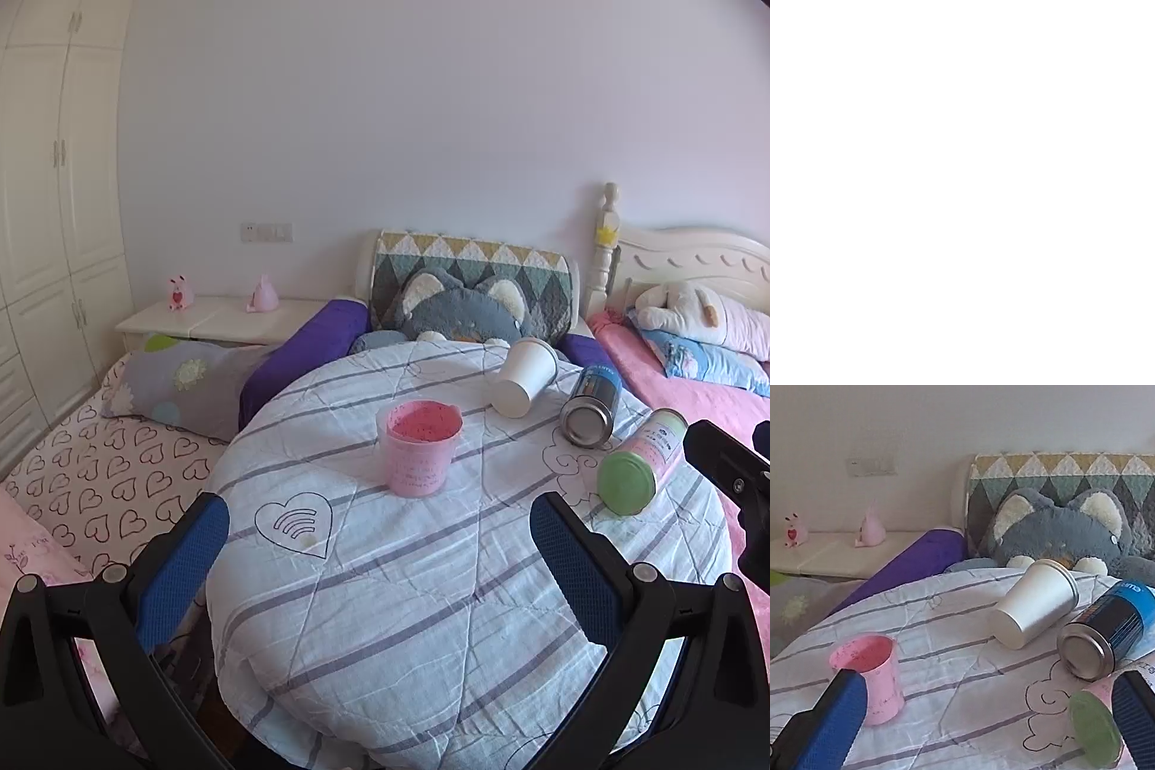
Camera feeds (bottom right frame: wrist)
Operator: Assess if pixel <1041, 462> is at a larger distance from the camera than the blue can @ <1107, 626>. (yes/no)
Robot: Yes.
Operator: Pixel <1024, 475>: how much farther than the grey plush @ <1055, 531>?
Robot: Estimated 0.160 m.
Operator: In this image, which is closer: pixel <961, 690> or pixel <805, 430>?
Robot: Pixel <961, 690> is in front.
Operator: Give the depth of pixel <948, 404> relative to the camera.
Robot: Looks like 1.299 m.
Operator: Find out if pixel <1105, 766> is farther than 0.17 m from the camera
(yes/no)
Robot: Yes.
Operator: I want to know how far pixel <882, 498> is from the camera.
Robot: 1.574 m, roughly.
